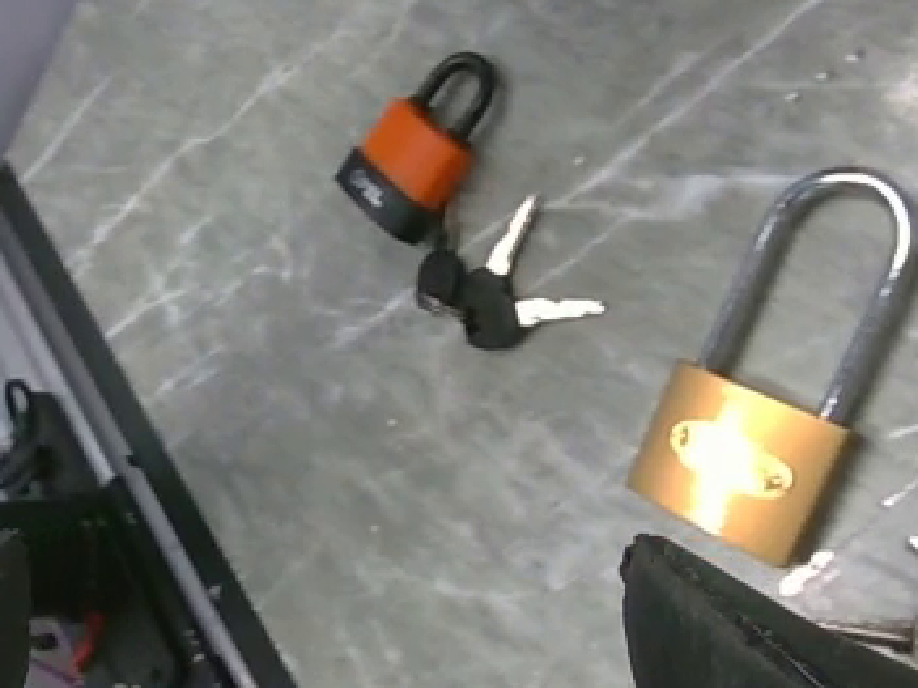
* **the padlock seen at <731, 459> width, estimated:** 1.9 inches.
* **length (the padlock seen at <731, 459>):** 4.5 inches.
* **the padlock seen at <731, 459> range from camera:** 12.1 inches.
